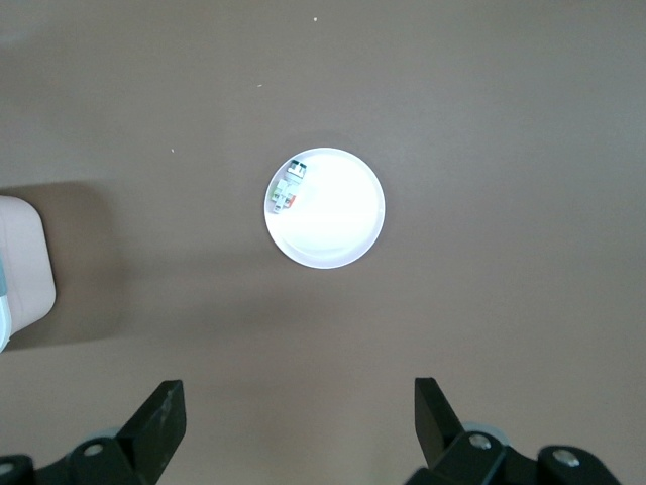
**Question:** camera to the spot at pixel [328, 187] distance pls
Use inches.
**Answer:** 23.9 inches

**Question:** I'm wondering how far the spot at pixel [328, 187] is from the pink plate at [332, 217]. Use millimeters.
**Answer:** 47 millimeters

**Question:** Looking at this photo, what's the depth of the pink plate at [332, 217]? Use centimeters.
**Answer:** 61.3 centimeters

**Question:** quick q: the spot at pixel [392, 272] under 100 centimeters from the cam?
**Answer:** Yes

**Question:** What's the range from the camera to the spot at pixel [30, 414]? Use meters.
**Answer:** 0.651 meters

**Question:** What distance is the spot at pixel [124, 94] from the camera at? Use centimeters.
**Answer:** 59.1 centimeters

